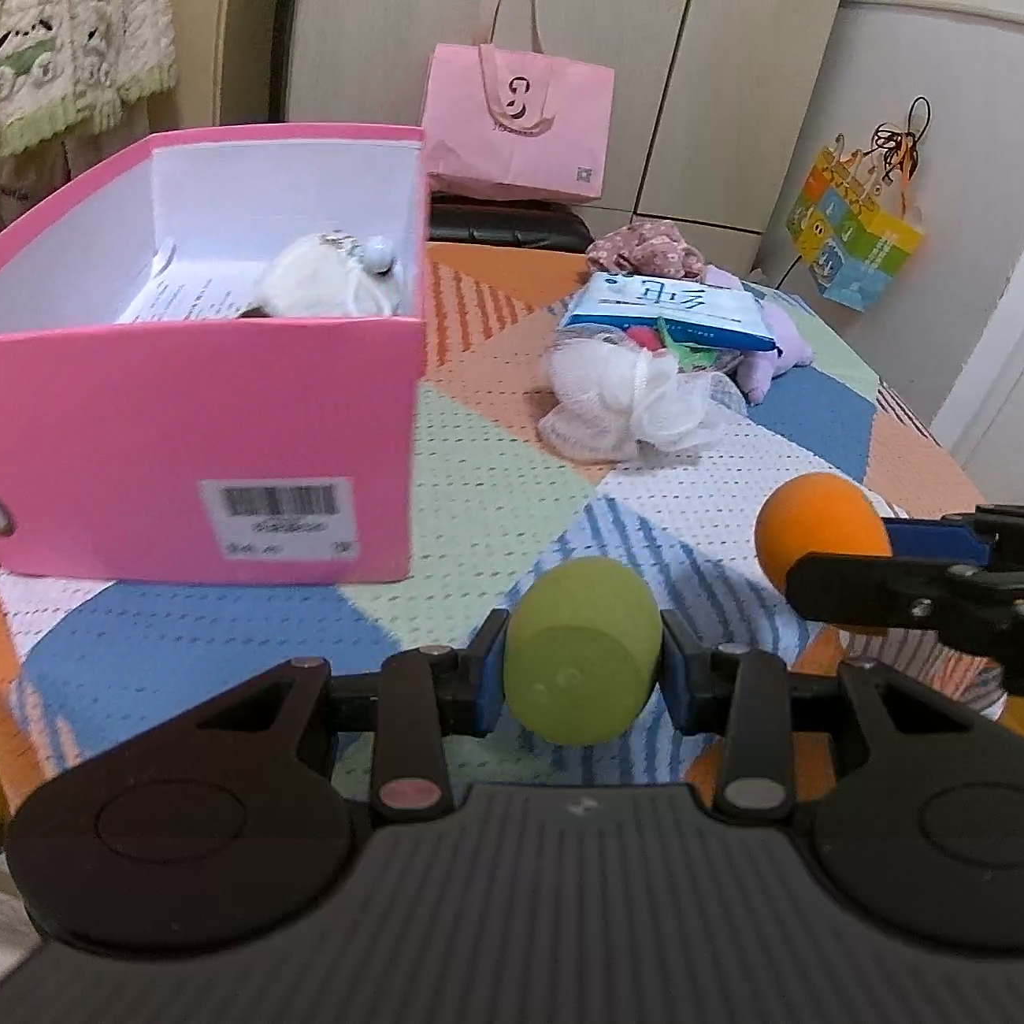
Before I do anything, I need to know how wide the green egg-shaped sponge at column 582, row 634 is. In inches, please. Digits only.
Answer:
1.4
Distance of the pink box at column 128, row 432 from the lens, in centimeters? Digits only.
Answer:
13.2
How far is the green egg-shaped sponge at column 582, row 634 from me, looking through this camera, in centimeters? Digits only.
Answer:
12.3
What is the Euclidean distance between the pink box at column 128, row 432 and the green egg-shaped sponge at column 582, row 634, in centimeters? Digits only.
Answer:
13.9
